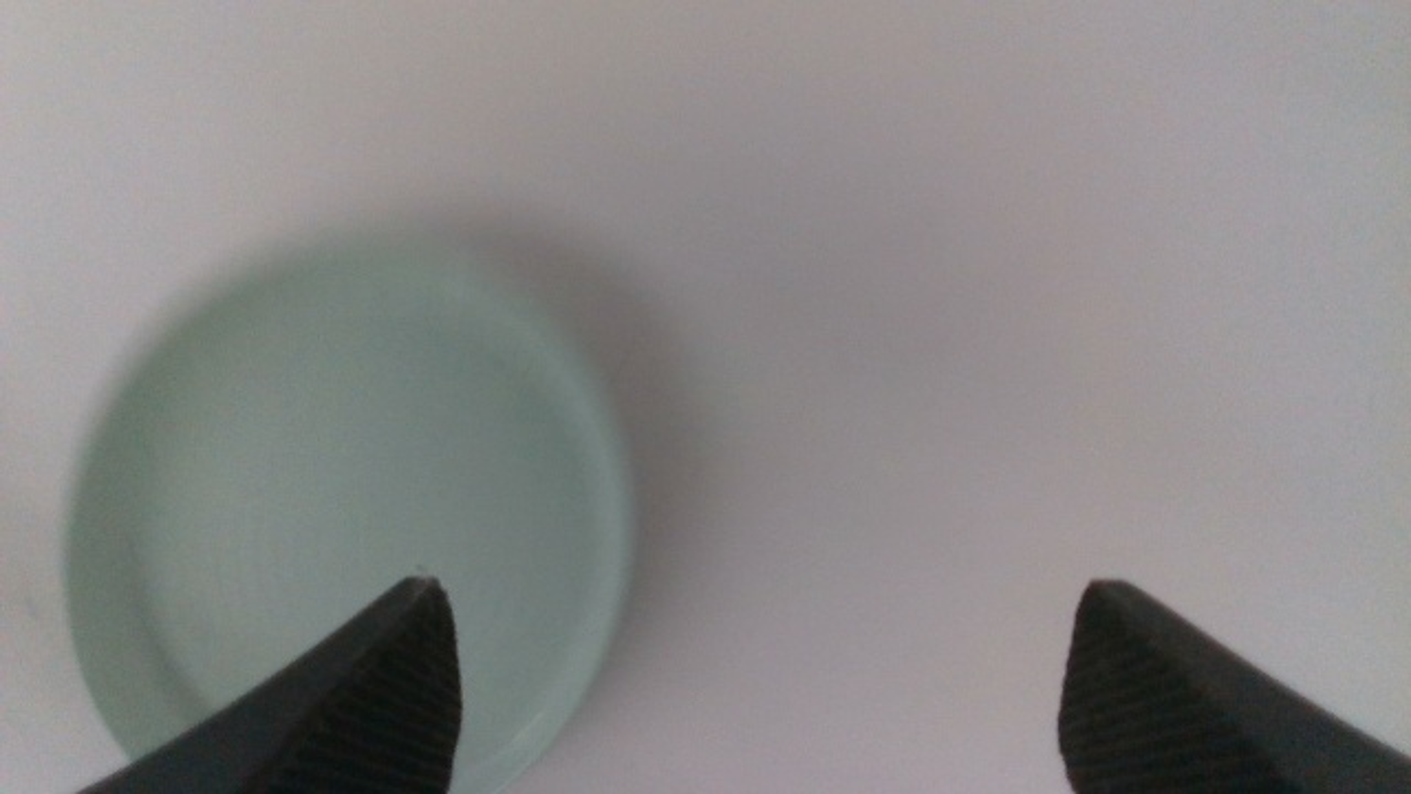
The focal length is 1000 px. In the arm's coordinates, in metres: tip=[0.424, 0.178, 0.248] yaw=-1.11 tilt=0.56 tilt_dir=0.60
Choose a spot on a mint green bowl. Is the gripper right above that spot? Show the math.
Mint green bowl: pixel (356, 437)
Where the gripper would land: (779, 618)
Error right in the picture ≈ -0.150 m
Error up in the picture ≈ 0.061 m
Picture right, in the arm's axes = (cos(yaw), sin(yaw)) = (cos(-1.11), sin(-1.11)) = (0.445, -0.896)
Picture up, in the arm's axes = (-sin(yaw), cos(yaw)) = (0.896, 0.445)
Move = error right × picture right + error up × picture up = -0.150 × (0.445, -0.896) + 0.061 × (0.896, 0.445) = (-0.012, 0.162) m
Target = tip + move = (0.424, 0.178) + (-0.012, 0.162) = (0.412, 0.340) m
Length of the move = √((-0.012)² + 0.162²) = 0.162 m
Lined up (within 0.02 m)? 0.162 ≥ 0.02, so no
